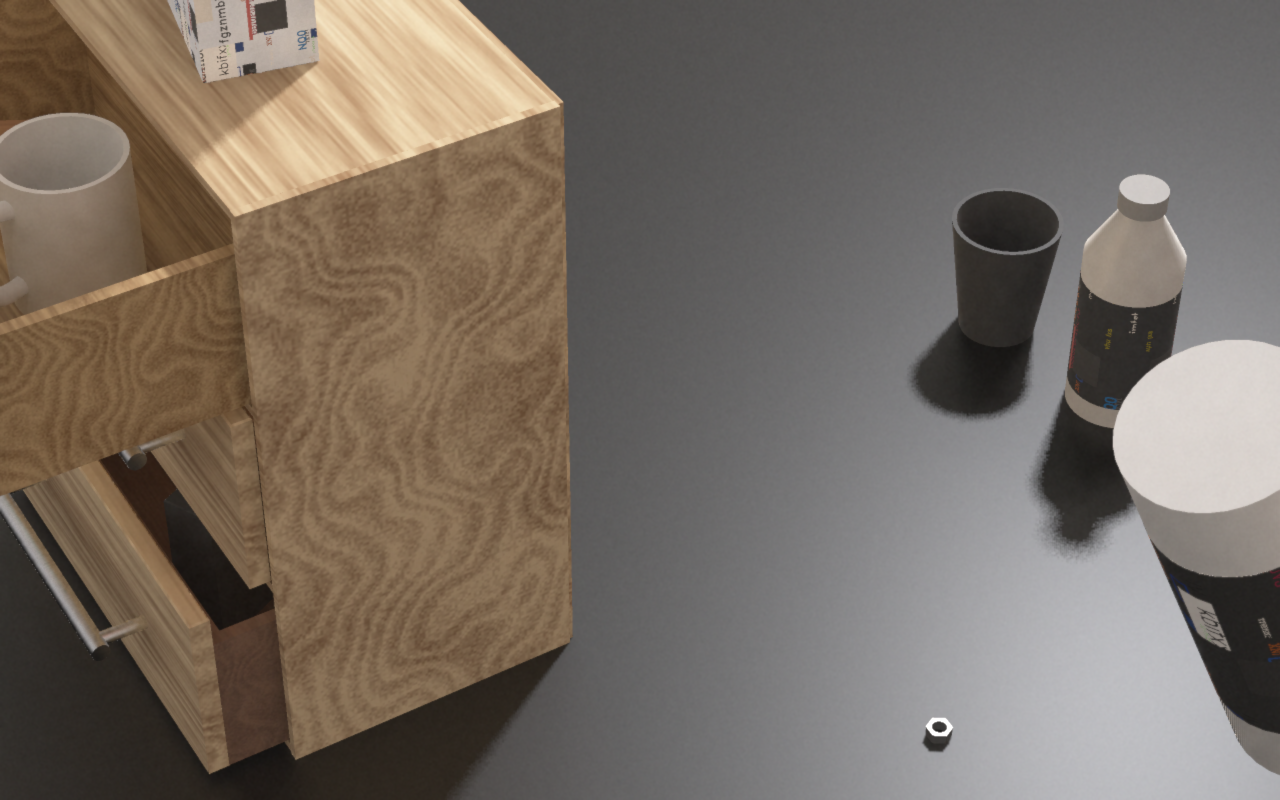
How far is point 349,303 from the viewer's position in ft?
4.516

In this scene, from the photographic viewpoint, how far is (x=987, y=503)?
67.30 inches

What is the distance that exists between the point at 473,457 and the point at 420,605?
0.098 m

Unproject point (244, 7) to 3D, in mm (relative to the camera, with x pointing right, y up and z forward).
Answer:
(-193, 192, 1371)

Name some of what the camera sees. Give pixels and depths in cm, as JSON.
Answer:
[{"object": "bottle", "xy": [1125, 301], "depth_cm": 169.8}]

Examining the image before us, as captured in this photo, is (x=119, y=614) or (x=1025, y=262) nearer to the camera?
(x=119, y=614)

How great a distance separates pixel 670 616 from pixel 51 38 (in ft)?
1.573

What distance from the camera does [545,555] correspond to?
156.3cm

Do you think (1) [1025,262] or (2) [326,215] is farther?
(1) [1025,262]

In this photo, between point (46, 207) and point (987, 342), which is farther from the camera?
point (987, 342)

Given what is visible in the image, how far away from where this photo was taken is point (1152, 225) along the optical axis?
168.3 cm

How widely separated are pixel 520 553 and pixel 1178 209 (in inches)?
24.53

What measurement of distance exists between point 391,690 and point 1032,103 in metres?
0.740

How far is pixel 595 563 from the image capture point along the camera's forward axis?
1668 millimetres

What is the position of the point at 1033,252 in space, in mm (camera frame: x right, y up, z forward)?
(247, 93, 1763)

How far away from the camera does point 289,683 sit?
1511 millimetres

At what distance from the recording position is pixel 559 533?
1.559 metres

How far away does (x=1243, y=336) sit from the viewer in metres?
1.833
